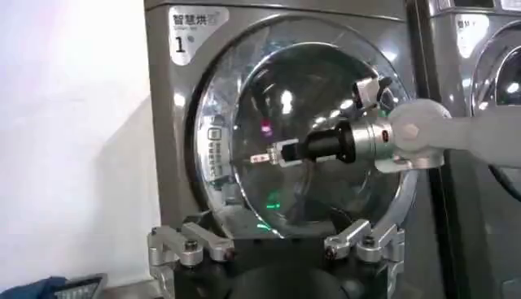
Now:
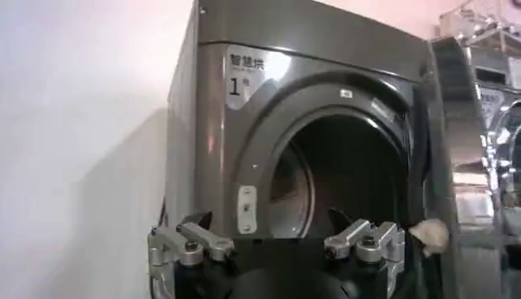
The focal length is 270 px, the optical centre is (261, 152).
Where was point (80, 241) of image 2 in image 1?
[101, 211]
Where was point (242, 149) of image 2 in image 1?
[193, 100]
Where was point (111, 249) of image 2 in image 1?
[128, 216]
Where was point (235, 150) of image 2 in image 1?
[187, 102]
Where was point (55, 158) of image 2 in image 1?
[68, 141]
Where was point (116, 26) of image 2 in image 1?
[104, 13]
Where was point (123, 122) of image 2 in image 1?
[123, 103]
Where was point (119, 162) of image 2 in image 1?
[124, 139]
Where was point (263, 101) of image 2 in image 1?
[209, 53]
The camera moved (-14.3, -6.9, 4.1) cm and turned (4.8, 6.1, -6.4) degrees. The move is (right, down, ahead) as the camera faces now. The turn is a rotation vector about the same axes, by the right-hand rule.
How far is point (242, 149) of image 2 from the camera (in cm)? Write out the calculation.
Same point in image 1: (193, 100)
Lens distortion: small
Corrected for the turn = (193, 100) rotated by (-4.8, -6.1, 6.4) degrees = (168, 113)
Parallax in x = 168 - 242 = -74 px
Pixels from centre = 168 - 261 = -93 px
Depth = (focal length * move right - pixels from centre * move ahead) / parallax = (270 * (-14.3) - (-93) * 4.1) / (-74) = (-3861 - (-381.3)) / (-74) = -3479.7 / (-74) = 47.0 cm
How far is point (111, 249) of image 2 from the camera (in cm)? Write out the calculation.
Same point in image 1: (128, 216)
Lens distortion: small
Corrected for the turn = (128, 216) rotated by (-4.8, -6.1, 6.4) degrees = (78, 227)
Parallax in x = 78 - 111 = -33 px
Pixels from centre = 78 - 261 = -183 px
Depth = (focal length * move right - pixels from centre * move ahead) / parallax = (270 * (-14.3) - (-183) * 4.1) / (-33) = (-3861 - (-750.3)) / (-33) = -3110.7 / (-33) = 94.3 cm
